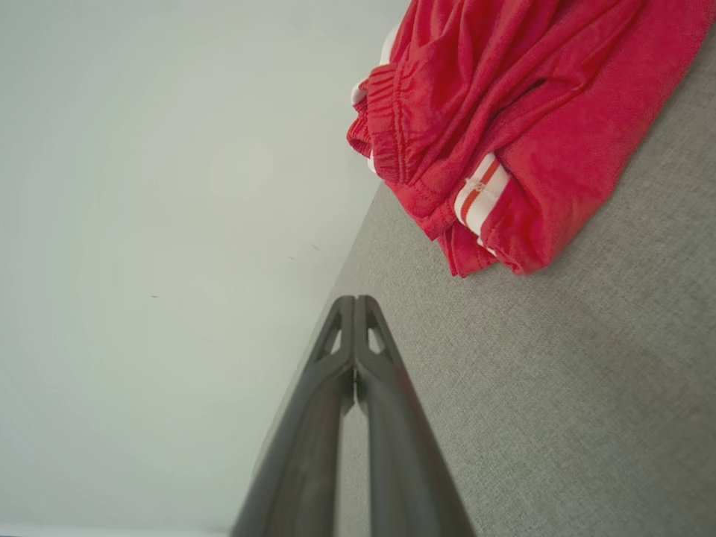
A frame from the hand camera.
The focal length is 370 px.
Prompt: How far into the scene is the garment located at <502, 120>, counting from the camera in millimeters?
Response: 160

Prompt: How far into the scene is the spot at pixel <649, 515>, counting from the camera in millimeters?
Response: 108

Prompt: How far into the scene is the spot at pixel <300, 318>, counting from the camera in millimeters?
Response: 702

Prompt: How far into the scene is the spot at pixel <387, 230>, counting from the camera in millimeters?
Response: 339

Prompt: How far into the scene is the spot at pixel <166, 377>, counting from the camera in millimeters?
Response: 740

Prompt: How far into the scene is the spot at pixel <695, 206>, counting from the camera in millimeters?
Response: 114

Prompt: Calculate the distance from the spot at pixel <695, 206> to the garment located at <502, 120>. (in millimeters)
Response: 79

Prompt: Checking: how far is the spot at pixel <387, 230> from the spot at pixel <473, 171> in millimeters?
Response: 173

